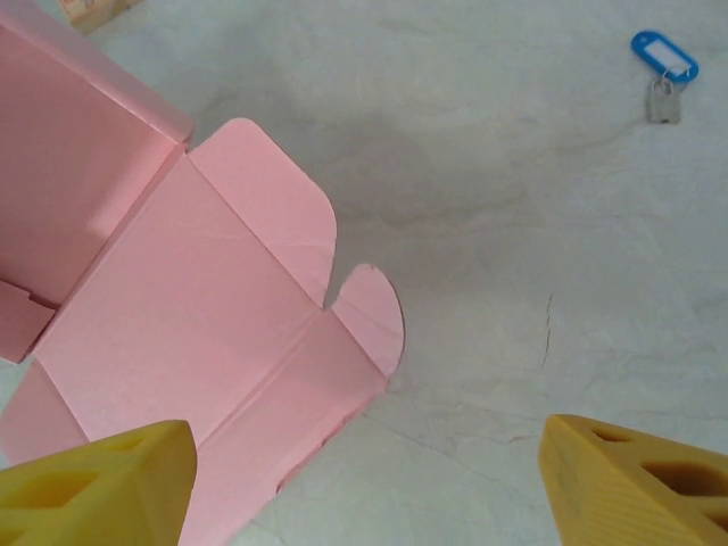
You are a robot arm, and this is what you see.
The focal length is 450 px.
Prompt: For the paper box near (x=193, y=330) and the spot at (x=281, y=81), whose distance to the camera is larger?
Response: spot at (x=281, y=81)

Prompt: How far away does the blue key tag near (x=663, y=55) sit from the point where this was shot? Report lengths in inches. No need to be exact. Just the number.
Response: 12

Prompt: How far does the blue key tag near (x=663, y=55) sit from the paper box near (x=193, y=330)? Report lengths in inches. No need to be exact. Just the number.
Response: 14

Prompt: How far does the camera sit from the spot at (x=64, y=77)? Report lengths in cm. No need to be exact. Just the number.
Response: 18

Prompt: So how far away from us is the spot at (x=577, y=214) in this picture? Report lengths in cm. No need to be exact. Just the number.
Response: 28

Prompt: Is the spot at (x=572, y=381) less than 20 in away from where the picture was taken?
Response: yes

